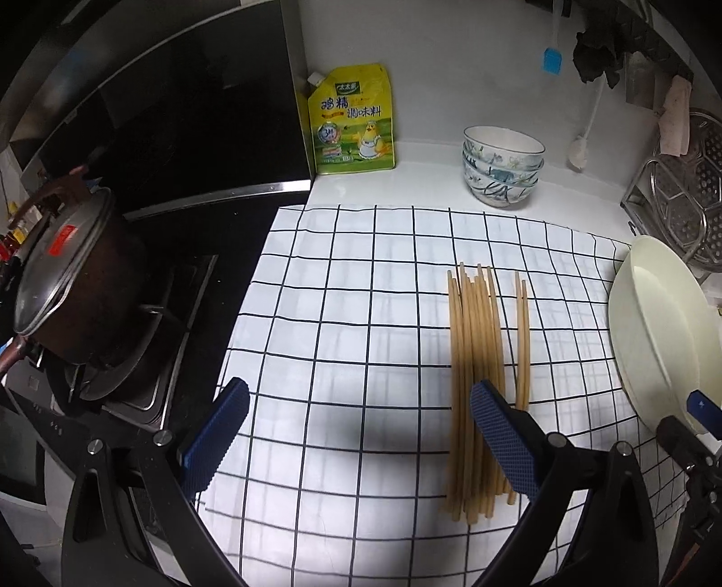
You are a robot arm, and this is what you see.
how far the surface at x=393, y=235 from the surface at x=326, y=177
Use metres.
0.178 m
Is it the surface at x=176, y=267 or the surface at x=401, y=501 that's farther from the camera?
the surface at x=176, y=267
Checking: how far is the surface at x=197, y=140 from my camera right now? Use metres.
0.312 m
